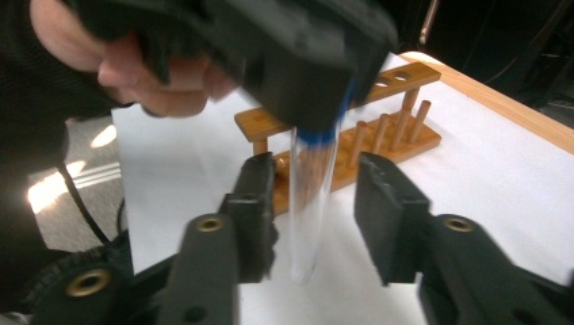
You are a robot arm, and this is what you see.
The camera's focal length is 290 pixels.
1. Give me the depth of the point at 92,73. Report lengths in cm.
16.4 centimetres.
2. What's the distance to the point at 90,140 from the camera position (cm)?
138.5 centimetres.
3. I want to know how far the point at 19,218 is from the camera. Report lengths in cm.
31.1 centimetres.
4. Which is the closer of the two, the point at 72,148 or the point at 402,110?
The point at 402,110.
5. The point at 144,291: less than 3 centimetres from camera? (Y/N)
N.
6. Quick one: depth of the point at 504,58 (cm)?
127.2 centimetres.
